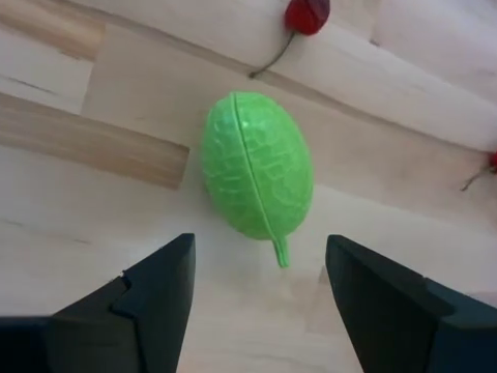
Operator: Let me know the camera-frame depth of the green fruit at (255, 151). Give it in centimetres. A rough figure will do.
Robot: 13
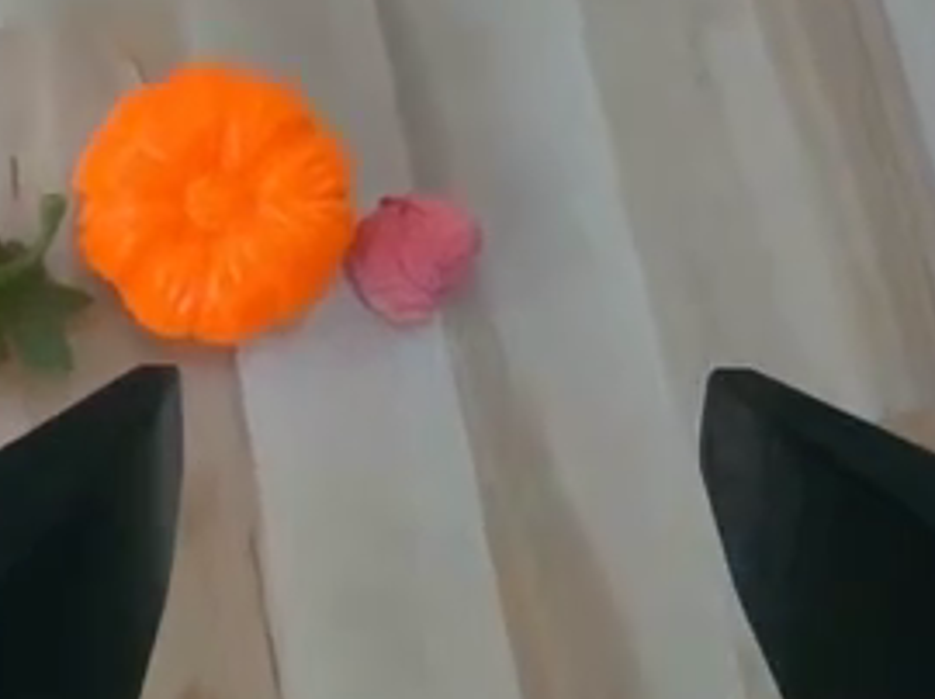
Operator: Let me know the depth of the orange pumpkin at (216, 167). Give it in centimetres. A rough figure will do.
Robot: 20
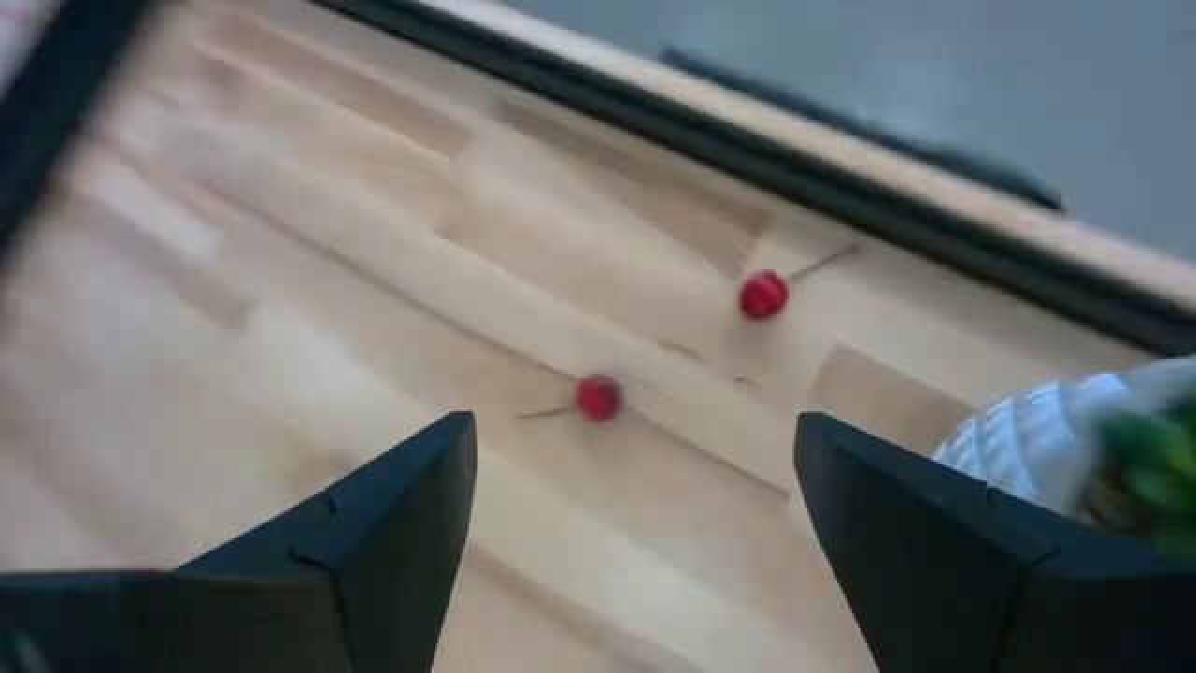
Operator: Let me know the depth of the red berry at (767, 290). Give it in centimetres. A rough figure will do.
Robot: 28
